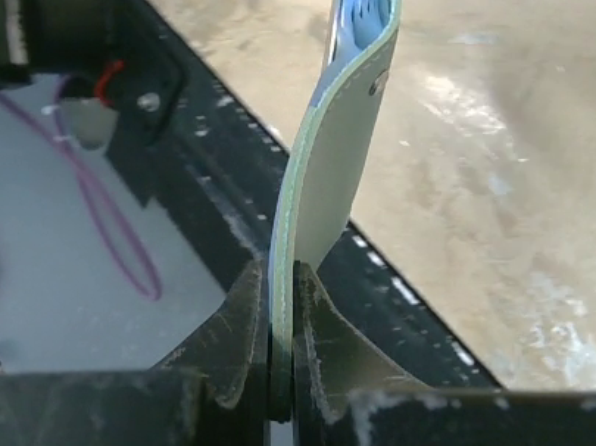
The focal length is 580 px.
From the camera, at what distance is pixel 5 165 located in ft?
1.966

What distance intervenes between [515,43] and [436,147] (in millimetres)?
61

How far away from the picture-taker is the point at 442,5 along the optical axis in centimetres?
27.1

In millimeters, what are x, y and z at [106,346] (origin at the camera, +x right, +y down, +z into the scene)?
(-172, 111, 521)

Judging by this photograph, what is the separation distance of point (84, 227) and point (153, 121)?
14.7 cm

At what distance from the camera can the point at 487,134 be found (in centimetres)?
26.9

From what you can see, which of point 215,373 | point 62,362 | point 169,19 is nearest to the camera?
point 215,373

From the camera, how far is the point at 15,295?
635mm

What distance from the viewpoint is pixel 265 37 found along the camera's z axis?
0.346 metres

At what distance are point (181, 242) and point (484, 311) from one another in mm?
224

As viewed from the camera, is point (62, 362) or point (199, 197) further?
point (62, 362)

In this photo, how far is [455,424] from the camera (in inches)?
1.28

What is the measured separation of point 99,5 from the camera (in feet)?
1.357

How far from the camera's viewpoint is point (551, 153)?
25.2 cm

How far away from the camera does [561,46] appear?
0.241 metres

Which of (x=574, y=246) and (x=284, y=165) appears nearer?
(x=574, y=246)

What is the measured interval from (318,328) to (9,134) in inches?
22.65

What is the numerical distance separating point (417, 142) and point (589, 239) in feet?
0.301

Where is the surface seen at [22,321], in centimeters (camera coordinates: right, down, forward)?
(-30.4, 10.9, 63.5)

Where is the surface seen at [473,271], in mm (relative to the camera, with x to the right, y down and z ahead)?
(86, 24, 286)

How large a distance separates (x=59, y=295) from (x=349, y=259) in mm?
355

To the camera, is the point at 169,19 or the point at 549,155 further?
the point at 169,19

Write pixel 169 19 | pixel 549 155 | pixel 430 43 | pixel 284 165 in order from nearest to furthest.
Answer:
pixel 549 155 → pixel 430 43 → pixel 284 165 → pixel 169 19
